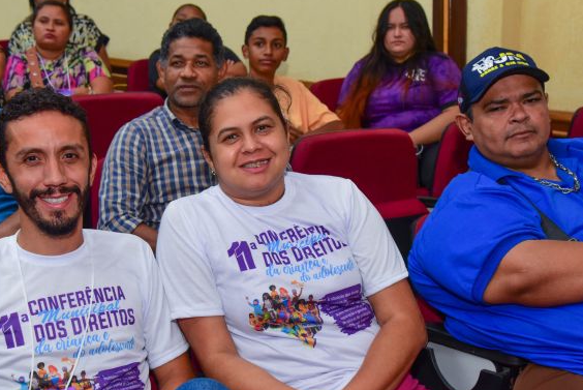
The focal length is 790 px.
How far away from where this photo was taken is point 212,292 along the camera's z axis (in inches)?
60.4

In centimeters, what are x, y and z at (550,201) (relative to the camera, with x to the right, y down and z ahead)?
(58, 1, 183)

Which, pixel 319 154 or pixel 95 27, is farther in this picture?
pixel 95 27

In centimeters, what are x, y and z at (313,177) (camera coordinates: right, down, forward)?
(5, -4, 175)

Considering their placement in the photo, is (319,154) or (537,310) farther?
(319,154)

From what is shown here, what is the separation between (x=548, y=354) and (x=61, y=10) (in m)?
2.91

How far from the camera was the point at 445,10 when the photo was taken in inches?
161

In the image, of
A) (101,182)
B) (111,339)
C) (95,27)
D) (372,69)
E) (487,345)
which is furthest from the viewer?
(95,27)

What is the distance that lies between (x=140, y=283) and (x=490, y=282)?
71cm

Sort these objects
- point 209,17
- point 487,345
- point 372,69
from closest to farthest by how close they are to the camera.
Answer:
point 487,345
point 372,69
point 209,17

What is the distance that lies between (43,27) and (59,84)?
0.90 feet

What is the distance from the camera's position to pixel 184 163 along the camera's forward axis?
219cm

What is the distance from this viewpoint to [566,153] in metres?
2.02

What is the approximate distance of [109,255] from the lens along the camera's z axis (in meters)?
1.49

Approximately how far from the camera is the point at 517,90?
6.24ft

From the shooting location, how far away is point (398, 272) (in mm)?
1668

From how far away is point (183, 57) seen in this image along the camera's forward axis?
2383 mm

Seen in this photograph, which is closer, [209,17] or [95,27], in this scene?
[95,27]

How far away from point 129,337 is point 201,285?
0.56ft

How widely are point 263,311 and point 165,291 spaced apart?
0.64ft

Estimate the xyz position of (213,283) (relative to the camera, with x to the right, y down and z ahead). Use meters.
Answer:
(-0.15, 0.17, 1.54)

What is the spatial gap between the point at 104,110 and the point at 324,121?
1072mm

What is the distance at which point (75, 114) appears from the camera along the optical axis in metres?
1.52
